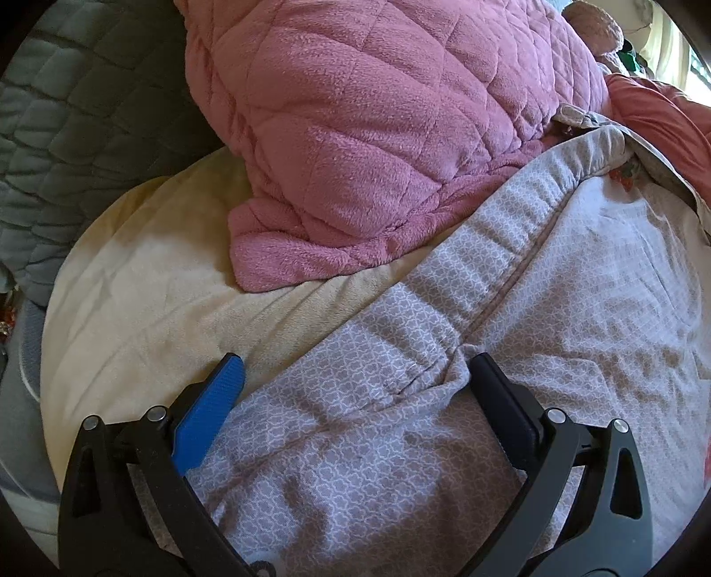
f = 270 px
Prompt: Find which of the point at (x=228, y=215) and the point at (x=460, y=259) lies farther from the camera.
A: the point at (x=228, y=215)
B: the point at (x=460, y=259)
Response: A

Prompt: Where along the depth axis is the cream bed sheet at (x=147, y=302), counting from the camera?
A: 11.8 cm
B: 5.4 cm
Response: A

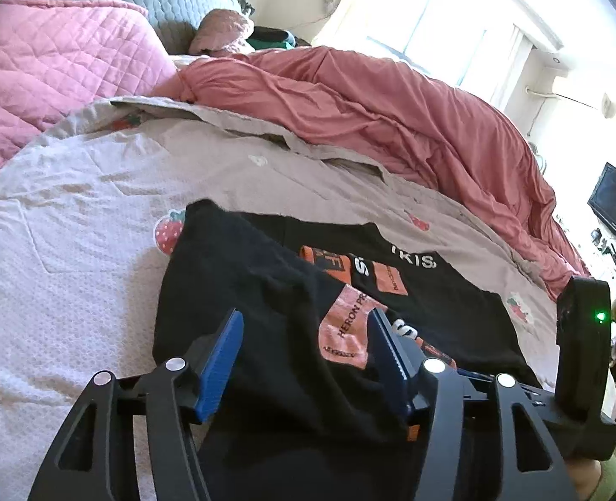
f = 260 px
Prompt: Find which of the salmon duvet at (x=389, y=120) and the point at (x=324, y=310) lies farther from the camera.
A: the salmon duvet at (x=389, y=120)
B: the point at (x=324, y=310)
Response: A

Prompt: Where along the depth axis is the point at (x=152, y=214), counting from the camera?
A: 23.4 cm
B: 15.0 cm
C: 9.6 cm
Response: A

